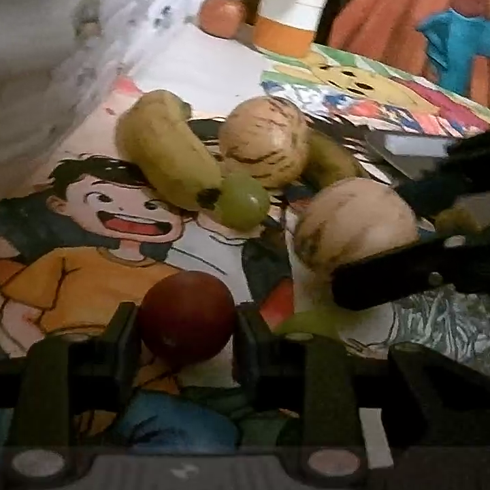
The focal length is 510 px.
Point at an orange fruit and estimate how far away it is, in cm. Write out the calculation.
Position in the image: (222, 15)
Edge pixels: (199, 10), (244, 21)
Apparent size = √((244 - 199)² + (21 - 10)²) = 46 px
Physical size ≈ 6.1 cm
Distance from the camera = focal length · physical size / apparent size = 510 · 6.1 / 46 = 67.6 cm
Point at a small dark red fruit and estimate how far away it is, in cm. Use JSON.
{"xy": [185, 317], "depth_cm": 14.1}
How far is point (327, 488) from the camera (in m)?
0.054
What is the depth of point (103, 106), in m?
0.325
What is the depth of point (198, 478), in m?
0.055
